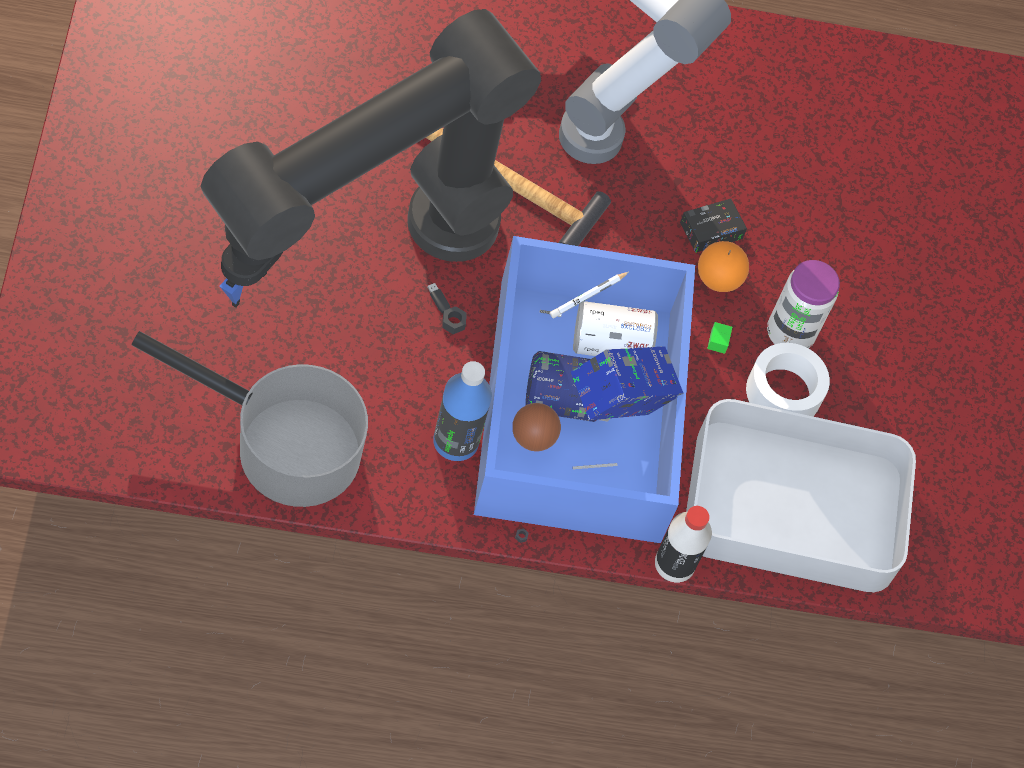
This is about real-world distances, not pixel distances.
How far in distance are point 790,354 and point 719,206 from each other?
26.8cm

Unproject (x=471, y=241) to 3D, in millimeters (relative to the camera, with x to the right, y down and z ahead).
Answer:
(-58, -205, 3268)

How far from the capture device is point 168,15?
342.9 cm

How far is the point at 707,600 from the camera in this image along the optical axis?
12.310ft

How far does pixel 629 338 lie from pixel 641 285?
4.84 inches

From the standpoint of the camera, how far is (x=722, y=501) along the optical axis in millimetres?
3158

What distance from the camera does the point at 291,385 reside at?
3104mm

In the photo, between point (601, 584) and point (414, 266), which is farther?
point (601, 584)

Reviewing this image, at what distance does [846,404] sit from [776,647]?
0.616 m

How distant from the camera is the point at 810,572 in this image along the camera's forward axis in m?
3.103

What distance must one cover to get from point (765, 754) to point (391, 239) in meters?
1.048

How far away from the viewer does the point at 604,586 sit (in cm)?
373.9

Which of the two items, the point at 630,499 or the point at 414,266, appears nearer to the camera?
the point at 630,499

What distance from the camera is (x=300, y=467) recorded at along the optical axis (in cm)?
309.2

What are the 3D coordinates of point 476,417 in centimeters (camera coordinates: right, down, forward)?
(-4.7, 4.5, 302.8)

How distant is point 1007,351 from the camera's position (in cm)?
334.7

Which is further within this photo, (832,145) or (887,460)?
(832,145)
